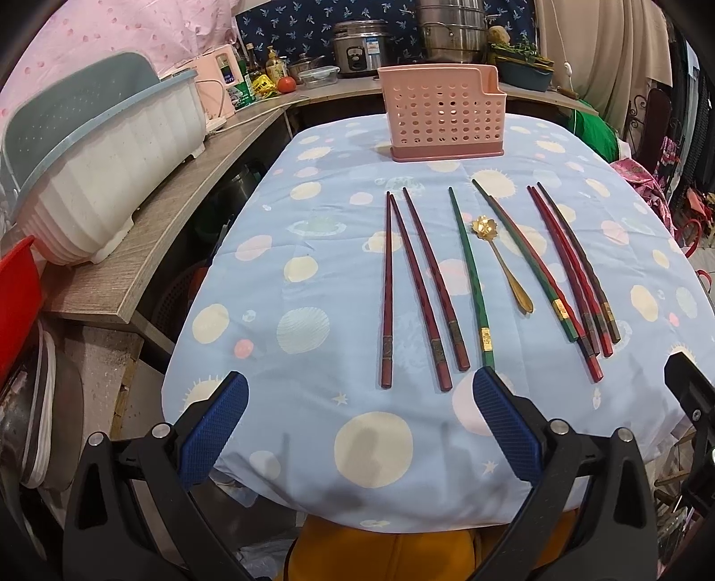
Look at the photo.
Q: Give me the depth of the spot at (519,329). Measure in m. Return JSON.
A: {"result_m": 0.190}
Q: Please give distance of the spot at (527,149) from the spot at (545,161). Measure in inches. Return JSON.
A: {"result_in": 1.9}
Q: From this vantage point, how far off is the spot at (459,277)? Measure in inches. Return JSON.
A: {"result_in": 9.1}
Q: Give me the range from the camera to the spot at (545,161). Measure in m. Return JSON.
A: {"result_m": 0.335}
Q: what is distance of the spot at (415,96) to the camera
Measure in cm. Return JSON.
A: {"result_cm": 29.9}
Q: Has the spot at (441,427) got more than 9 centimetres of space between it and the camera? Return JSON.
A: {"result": true}
